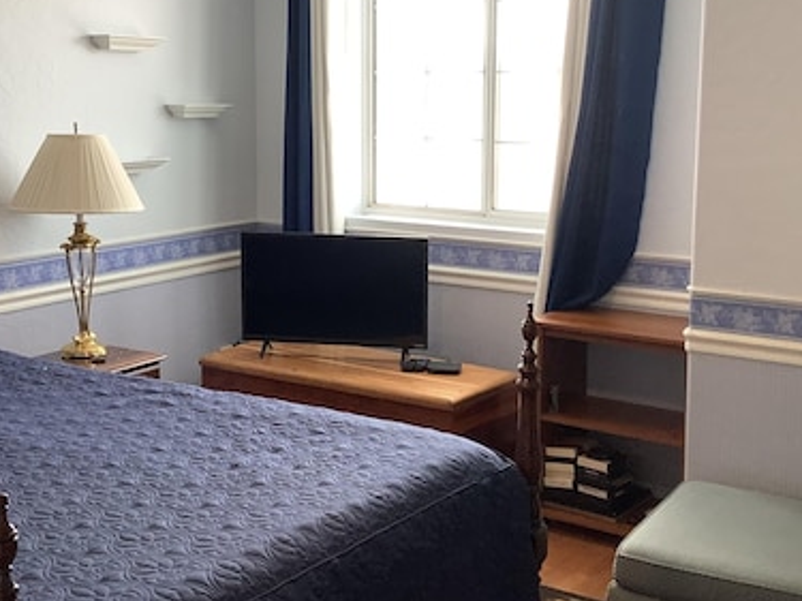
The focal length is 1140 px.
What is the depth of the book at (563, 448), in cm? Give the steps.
Endpoints: (543, 444), (589, 444)
Actual span ~ 15.6 cm
Apparent span = 589 - 543 = 46 px
Distance = focal length * actual span / apparent span = 1140 * 15.6 / 46 = 386.6 cm
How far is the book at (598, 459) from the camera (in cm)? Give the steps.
Endpoints: (576, 455), (626, 466)
Actual span ~ 17.1 cm
Apparent span = sqrt((626 - 576)**2 + (466 - 455)**2) = 51 px
Distance = focal length * actual span / apparent span = 1140 * 17.1 / 51 = 382.2 cm
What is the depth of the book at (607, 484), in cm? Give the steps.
Endpoints: (575, 484), (630, 489)
Actual span ~ 18.3 cm
Apparent span = sqrt((630 - 575)**2 + (489 - 484)**2) = 55 px
Distance = focal length * actual span / apparent span = 1140 * 18.3 / 55 = 379.3 cm
